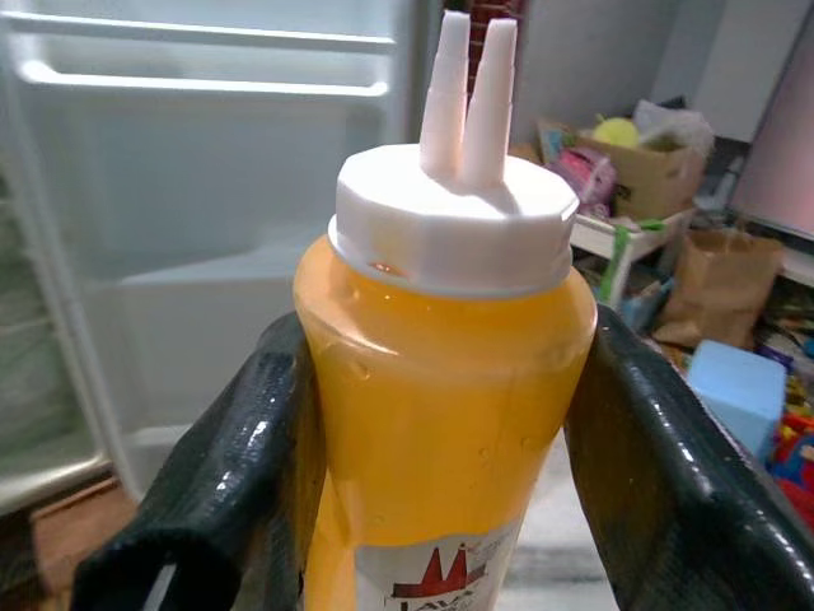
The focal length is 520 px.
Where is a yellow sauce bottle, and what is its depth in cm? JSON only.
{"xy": [445, 371], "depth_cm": 6.4}
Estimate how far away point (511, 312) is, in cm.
6.8
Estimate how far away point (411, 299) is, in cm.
6.7
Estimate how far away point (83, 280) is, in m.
0.56
